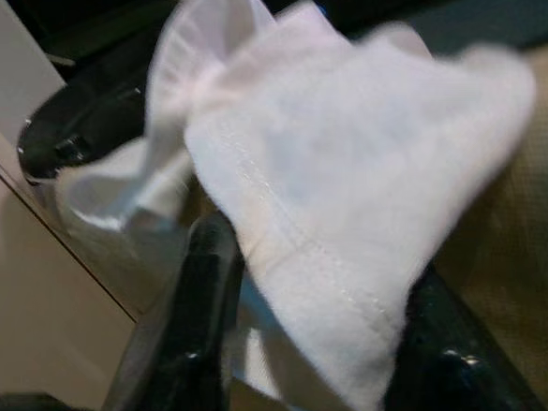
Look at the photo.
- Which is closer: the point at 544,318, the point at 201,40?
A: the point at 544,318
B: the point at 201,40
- A
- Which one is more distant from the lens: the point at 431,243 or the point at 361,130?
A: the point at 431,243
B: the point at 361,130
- B
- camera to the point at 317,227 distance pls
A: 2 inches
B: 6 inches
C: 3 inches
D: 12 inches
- C
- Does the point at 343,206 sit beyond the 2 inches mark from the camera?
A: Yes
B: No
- A
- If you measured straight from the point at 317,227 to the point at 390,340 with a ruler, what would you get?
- 1 inch
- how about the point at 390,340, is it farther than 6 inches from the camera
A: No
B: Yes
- A
